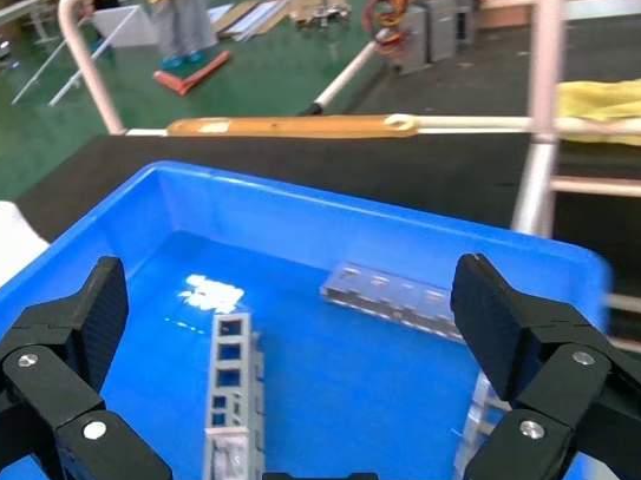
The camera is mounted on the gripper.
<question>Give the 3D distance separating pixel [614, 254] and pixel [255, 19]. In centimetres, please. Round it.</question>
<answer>~438 cm</answer>
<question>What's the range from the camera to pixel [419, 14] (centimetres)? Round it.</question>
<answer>It's roughly 132 cm from the lens.</answer>
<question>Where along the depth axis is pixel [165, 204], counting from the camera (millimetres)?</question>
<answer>It's about 479 mm away.</answer>
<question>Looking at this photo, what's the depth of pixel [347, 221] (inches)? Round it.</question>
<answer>I'd say 16 in.</answer>
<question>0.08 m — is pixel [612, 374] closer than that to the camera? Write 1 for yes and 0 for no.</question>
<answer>0</answer>
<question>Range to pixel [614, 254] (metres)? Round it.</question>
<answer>1.28 m.</answer>
